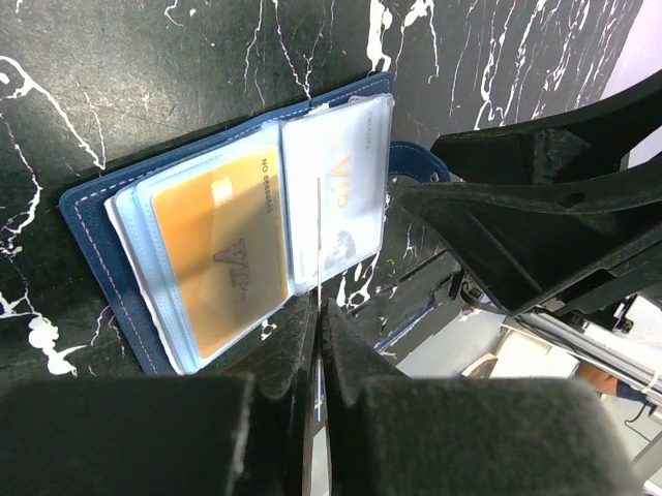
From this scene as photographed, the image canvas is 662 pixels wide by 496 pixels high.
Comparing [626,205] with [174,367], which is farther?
[174,367]

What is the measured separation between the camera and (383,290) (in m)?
0.322

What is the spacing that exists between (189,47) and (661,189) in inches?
6.18

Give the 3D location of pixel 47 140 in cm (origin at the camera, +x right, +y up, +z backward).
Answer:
(-7.7, 3.1, -11.2)

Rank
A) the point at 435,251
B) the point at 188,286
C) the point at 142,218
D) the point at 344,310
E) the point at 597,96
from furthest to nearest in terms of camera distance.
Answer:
1. the point at 597,96
2. the point at 435,251
3. the point at 344,310
4. the point at 188,286
5. the point at 142,218

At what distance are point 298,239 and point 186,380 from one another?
16.1 cm

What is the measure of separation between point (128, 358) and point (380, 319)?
0.221 m

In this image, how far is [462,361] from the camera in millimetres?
686

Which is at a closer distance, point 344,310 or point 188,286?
point 188,286

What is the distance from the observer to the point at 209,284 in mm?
164

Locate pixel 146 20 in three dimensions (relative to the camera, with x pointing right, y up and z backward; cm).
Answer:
(-5.2, 6.7, -11.7)

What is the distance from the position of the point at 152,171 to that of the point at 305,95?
7.5 cm

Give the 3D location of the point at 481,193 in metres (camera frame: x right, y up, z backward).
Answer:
(0.069, 0.025, -0.176)

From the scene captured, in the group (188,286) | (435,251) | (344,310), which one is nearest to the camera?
(188,286)

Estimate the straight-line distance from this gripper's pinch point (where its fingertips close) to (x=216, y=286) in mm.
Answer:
47

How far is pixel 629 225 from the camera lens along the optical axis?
5.81 inches

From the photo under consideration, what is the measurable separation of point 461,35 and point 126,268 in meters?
0.226

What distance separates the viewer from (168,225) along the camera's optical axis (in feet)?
0.451

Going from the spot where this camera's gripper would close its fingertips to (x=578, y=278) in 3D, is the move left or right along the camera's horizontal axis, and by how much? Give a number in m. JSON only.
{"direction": "right", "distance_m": 0.106}

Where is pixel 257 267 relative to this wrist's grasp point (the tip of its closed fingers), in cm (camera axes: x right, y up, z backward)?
(-2.8, 1.2, -3.3)

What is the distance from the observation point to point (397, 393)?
3.3 cm

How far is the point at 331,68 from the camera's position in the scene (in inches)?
6.98

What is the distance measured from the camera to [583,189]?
151 millimetres

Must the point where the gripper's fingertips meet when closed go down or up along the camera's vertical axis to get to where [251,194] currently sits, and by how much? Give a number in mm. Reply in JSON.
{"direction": "up", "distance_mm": 41}

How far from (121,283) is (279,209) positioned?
69 millimetres

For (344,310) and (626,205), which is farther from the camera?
(344,310)

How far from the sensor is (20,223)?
0.382 ft
